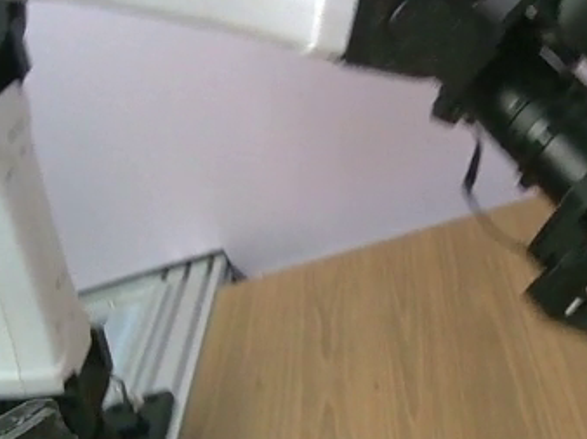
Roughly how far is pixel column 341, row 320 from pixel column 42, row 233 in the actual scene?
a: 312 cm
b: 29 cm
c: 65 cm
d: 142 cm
b
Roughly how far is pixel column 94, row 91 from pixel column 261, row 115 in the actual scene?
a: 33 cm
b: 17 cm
b
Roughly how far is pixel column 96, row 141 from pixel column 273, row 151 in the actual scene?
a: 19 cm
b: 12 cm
a
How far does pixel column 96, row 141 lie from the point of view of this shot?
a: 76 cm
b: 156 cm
a
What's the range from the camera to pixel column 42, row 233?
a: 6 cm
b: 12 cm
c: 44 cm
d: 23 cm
c
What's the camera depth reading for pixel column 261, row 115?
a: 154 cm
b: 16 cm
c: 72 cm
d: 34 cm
c
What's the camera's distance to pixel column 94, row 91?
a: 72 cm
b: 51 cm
a
